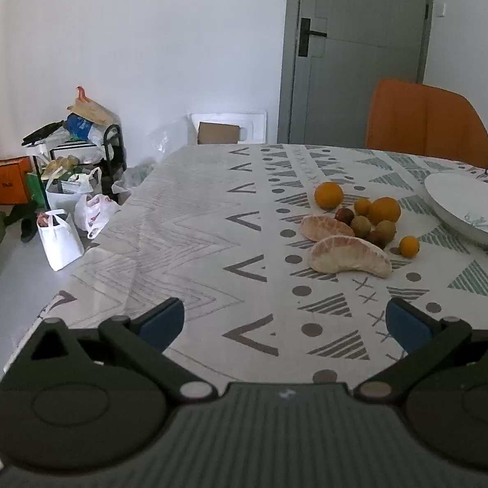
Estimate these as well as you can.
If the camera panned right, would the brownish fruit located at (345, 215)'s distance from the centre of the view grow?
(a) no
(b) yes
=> (a) no
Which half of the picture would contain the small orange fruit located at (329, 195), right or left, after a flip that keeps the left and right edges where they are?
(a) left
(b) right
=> (b) right
